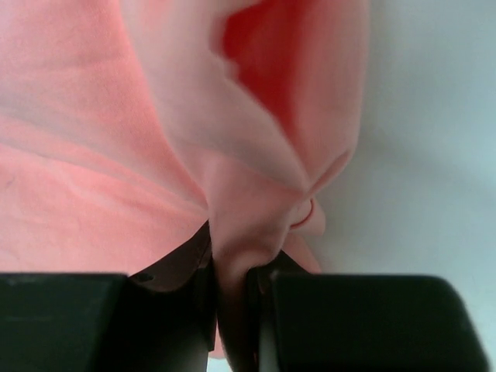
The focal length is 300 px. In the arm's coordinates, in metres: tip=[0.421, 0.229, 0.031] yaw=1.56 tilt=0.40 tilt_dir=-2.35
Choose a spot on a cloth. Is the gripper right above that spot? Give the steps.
Cloth: at (157, 118)
Spot straight below the gripper: (242, 210)
Gap right in the picture ≈ -0.038 m
Gap up in the picture ≈ 0.049 m
Picture right, in the arm's axes = (cos(yaw), sin(yaw)) = (cos(1.56), sin(1.56)) = (0.011, 1.000)
Picture up, in the arm's axes = (-sin(yaw), cos(yaw)) = (-1.000, 0.011)
Move = gap right · picture right + gap up · picture up = -0.038 · (0.011, 1.000) + 0.049 · (-1.000, 0.011) = (-0.049, -0.037) m
Goal = tip + move = (0.421, 0.229) + (-0.049, -0.037) = (0.372, 0.192) m
Length of the move = √((-0.049)² + (-0.037)²) = 0.061 m
Lined up (within 0.02 m)? 0.061 ≥ 0.02, so no
